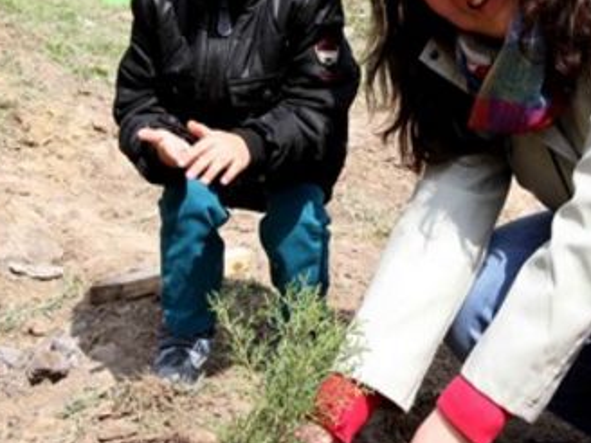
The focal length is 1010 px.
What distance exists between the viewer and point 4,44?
215 inches

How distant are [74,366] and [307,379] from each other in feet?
3.40

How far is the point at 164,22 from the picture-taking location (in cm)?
233

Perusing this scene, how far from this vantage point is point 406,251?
1.93 m

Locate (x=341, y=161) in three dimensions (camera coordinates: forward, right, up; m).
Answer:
(2.46, 0.11, 0.15)

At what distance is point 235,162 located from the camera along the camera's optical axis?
2099 mm

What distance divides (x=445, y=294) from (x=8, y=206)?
2.05m

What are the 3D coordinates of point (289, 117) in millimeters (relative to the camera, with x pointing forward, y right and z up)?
(2247, -12, 229)

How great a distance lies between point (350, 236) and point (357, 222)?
22 cm

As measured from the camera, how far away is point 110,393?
233cm

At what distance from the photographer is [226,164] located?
210 cm

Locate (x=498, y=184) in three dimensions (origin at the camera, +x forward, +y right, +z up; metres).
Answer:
(2.02, 0.41, 0.07)

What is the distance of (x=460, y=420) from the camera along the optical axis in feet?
5.12

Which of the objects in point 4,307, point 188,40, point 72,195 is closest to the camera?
point 188,40

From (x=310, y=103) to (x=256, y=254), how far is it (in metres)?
1.13

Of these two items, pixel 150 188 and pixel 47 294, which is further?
pixel 150 188

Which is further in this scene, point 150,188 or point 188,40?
point 150,188

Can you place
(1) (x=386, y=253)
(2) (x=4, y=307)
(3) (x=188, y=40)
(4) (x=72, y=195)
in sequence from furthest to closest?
1. (4) (x=72, y=195)
2. (2) (x=4, y=307)
3. (3) (x=188, y=40)
4. (1) (x=386, y=253)

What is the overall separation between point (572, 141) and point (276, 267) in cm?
86

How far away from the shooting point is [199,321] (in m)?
2.39

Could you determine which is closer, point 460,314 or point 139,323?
point 460,314

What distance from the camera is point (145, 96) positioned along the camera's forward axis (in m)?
2.37

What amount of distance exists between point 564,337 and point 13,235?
2144 millimetres
